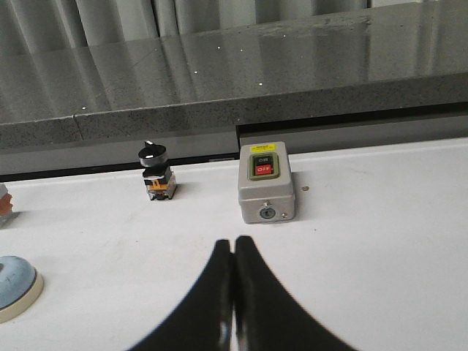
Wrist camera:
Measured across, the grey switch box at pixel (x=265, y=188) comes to 56 millimetres.
